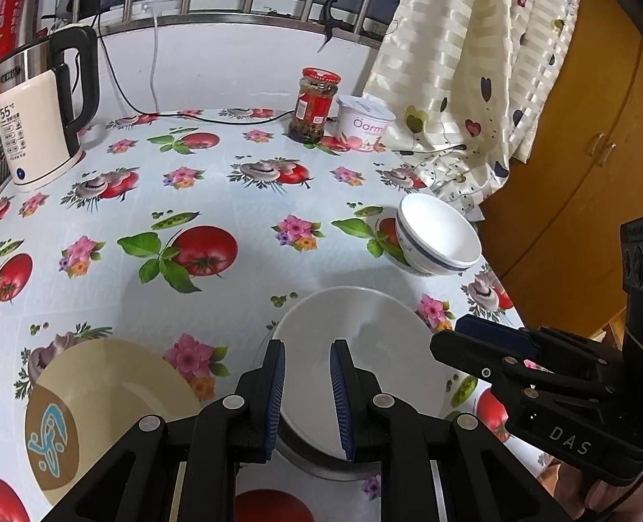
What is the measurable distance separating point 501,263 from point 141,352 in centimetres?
114.6

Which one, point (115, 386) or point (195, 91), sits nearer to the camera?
point (115, 386)

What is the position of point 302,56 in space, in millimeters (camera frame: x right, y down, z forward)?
(-37, -510, 551)

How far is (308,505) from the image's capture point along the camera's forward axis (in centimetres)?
13.9

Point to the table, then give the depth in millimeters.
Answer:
[225,201], 313 millimeters

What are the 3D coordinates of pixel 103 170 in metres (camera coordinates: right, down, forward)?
(-0.318, -0.142, 0.300)

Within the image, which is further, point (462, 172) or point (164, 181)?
point (462, 172)

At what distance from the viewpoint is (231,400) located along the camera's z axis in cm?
7.5

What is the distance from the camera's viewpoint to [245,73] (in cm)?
54.1

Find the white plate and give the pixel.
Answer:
(351, 336)

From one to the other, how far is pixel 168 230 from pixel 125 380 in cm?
17.0

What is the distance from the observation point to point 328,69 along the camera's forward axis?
1.964 ft

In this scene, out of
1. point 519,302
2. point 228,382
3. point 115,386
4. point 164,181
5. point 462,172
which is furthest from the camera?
point 519,302

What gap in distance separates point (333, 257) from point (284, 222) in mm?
70

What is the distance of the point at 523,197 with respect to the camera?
808 mm

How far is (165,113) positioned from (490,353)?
0.64 metres

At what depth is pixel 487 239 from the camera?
977 mm

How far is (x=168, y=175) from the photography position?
32.0 centimetres

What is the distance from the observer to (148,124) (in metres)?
0.41
